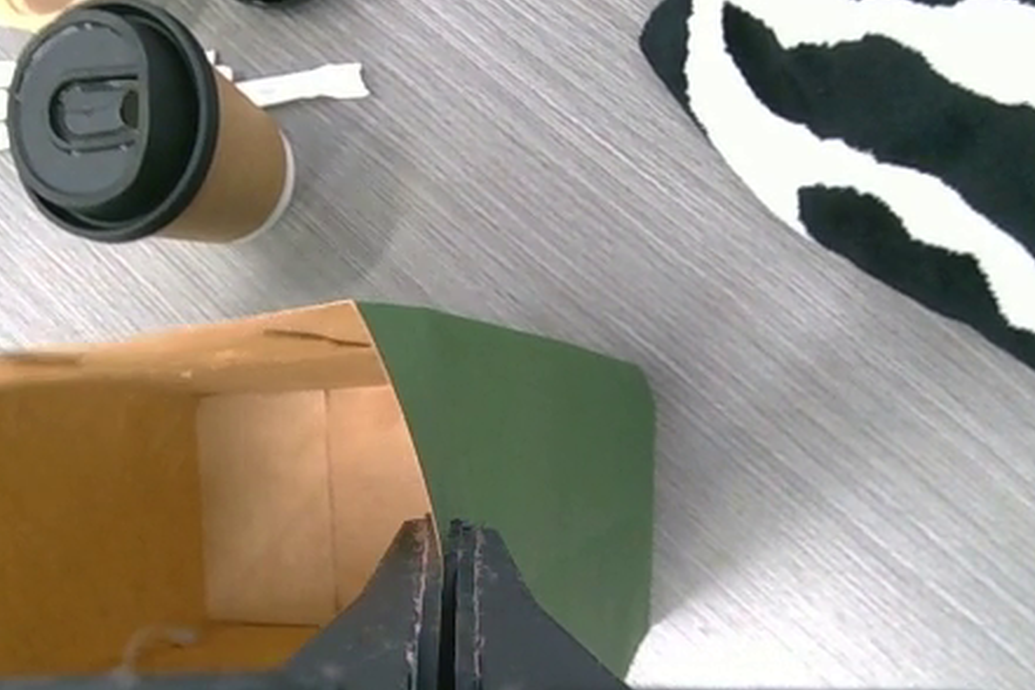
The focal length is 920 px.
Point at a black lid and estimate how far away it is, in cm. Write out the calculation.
Pixel: (111, 118)
Edge pixels: (112, 1), (112, 240)
Apparent size = 240 - 1 = 239 px
Physical size ≈ 8.5 cm
Depth = focal length * physical size / apparent size = 920 * 8.5 / 239 = 32.7 cm
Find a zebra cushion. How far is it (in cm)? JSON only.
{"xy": [956, 71], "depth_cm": 27.5}
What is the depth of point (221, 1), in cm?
42.8
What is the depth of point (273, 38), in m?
0.421
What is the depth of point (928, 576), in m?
0.347
